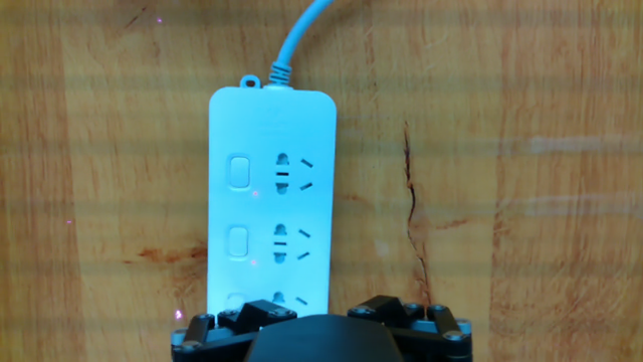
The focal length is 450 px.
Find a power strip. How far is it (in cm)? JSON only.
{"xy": [273, 122], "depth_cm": 26.1}
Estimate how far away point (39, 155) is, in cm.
29.2
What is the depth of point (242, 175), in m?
0.266
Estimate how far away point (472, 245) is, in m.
0.301
